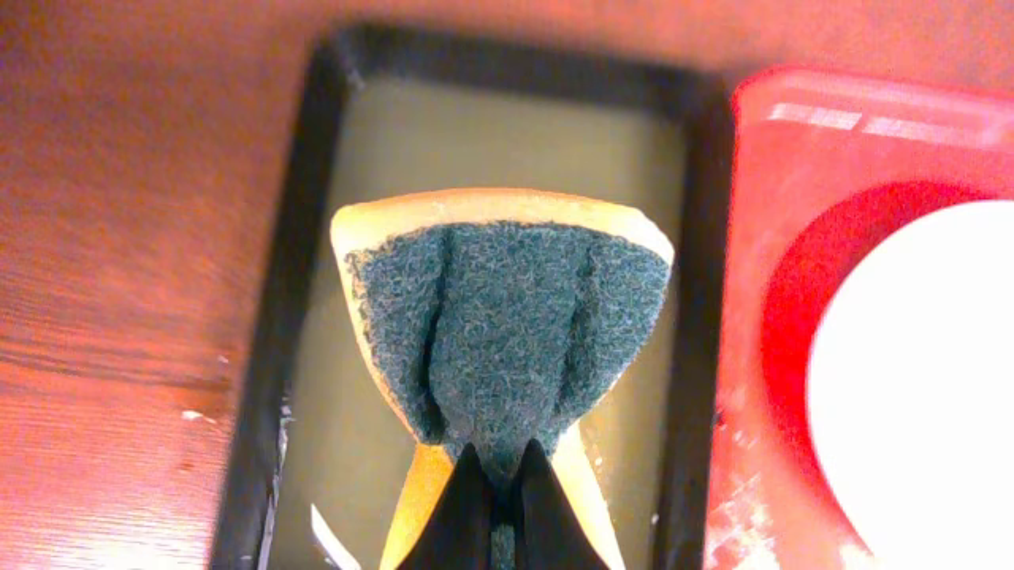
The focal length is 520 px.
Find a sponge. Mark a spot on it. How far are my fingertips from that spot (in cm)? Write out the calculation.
Where the fingertips would meet: pixel (504, 468), depth ≈ 9.5 cm
Sponge: pixel (504, 282), depth ≈ 8.5 cm
Ahead = object depth - fingertip depth = 8.5 - 9.5 = -1.0 cm
Right of the fingertips ≈ 0.0 cm
Down from the fingertips ≈ -3.4 cm
Straight-line distance = √(ahead² + right² + down²) = √((-1.0)² + 0.0² + (-3.4)²) = 3.5 cm
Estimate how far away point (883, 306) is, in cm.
25.2
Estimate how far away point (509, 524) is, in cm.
6.8
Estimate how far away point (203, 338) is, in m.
0.242
